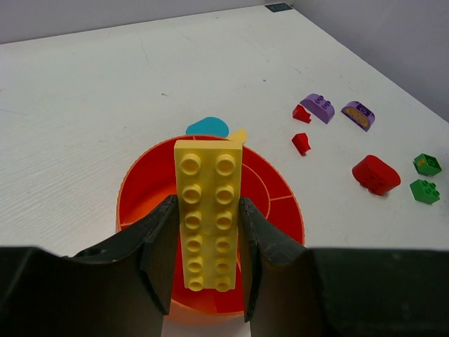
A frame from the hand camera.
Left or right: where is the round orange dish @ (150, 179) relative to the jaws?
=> left
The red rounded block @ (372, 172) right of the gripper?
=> yes
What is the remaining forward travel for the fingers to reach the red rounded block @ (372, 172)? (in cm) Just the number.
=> 18.0
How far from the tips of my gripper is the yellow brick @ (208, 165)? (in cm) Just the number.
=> 2.5
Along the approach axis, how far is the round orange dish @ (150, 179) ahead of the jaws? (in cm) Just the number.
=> 7.4
